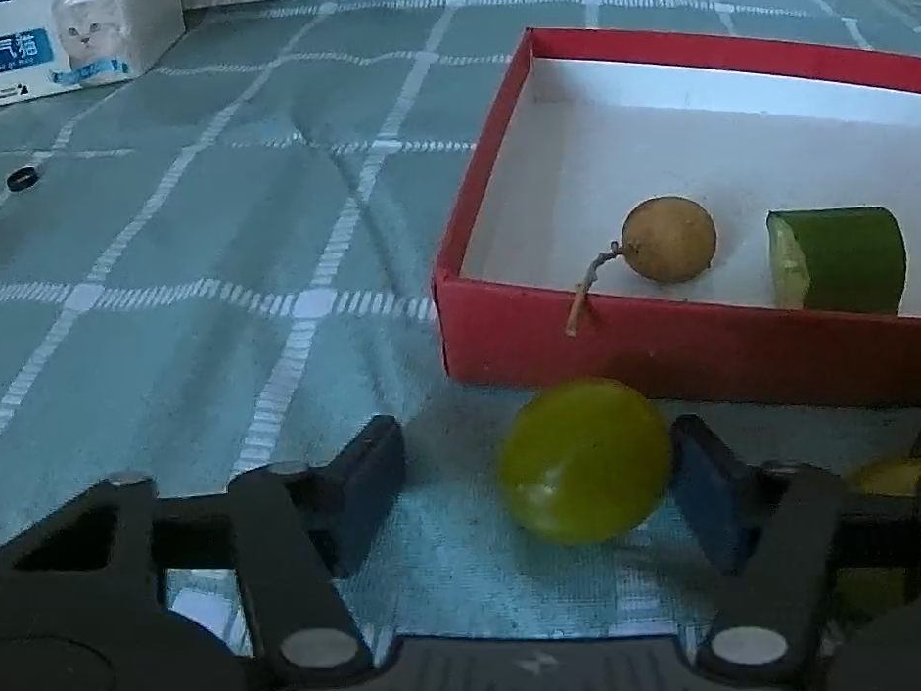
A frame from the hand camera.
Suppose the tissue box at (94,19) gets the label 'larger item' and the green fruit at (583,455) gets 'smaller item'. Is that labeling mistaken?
No

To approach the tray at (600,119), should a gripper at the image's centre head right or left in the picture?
Right

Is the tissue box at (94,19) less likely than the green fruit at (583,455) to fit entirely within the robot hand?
Yes

